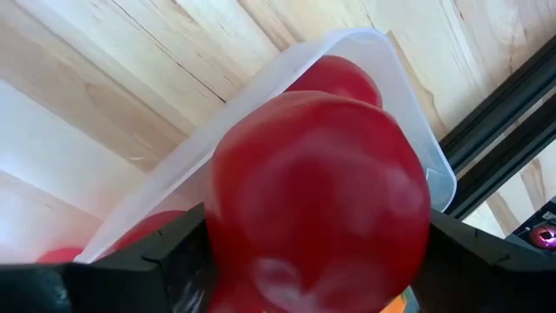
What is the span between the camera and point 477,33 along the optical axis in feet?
0.67

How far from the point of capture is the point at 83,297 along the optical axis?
4.0 centimetres

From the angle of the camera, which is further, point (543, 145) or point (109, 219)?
point (543, 145)

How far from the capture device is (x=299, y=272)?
0.06m

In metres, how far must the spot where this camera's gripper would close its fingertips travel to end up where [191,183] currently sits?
0.10

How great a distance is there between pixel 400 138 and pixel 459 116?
0.21 meters

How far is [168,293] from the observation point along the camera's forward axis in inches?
2.47

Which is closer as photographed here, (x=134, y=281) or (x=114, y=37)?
(x=134, y=281)

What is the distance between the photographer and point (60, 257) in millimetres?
177

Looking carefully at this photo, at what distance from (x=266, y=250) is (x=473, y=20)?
0.746 feet

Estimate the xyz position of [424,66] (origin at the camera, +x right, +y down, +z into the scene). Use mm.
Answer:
(104, -66, 203)

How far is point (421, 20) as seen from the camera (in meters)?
0.19

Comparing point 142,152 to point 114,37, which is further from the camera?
point 142,152

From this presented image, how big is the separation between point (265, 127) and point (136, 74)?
11.6 centimetres

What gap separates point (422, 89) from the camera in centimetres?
21.1

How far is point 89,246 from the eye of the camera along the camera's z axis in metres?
0.18

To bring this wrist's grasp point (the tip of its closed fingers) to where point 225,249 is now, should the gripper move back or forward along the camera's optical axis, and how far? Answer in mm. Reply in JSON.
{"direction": "back", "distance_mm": 39}

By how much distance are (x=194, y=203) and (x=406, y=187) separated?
0.508ft

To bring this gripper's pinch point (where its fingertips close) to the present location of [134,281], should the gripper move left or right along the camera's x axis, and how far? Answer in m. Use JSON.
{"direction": "left", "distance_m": 0.037}

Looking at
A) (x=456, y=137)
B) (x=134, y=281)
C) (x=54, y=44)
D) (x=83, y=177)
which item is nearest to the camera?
(x=134, y=281)

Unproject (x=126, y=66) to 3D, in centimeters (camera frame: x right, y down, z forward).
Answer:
(-8.1, -4.8, 14.7)

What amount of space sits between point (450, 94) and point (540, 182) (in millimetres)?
188

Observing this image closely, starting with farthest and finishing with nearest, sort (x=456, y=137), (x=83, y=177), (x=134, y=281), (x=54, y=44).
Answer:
(x=456, y=137), (x=83, y=177), (x=54, y=44), (x=134, y=281)

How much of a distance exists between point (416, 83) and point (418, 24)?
0.131 ft

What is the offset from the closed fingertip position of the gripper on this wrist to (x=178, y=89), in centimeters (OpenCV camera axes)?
(-6.9, -5.8, 5.1)

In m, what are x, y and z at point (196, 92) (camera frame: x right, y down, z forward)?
(-0.049, -0.038, 0.163)

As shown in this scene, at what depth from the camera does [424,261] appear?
8.2cm
